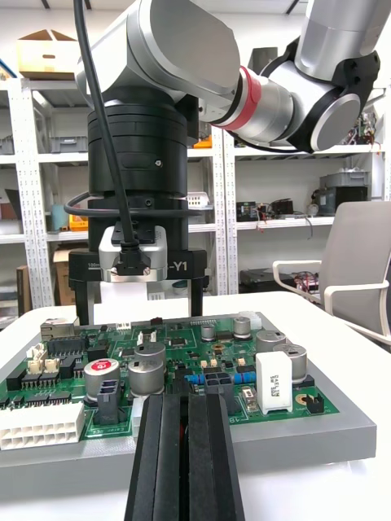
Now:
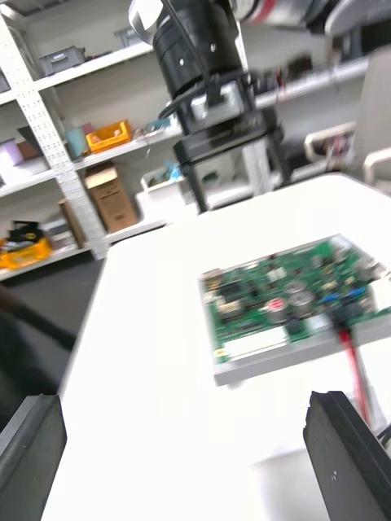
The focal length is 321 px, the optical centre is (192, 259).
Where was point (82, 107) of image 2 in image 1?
[77, 189]
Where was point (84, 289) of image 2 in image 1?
hidden
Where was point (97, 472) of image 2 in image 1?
out of view
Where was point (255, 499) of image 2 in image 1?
out of view
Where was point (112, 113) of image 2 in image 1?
hidden
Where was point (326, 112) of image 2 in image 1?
[300, 251]
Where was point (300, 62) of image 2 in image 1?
[282, 204]
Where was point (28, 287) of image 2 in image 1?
out of view
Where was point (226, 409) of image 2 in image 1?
out of view
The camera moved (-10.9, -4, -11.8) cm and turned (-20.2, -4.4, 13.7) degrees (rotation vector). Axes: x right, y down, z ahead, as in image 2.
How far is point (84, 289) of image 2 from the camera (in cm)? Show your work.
In image 1: hidden, so can't triangulate
Depth ≈ 220.7 cm
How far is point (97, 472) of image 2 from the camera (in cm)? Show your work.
In image 1: out of view, so can't triangulate
Depth ≈ 38.4 cm
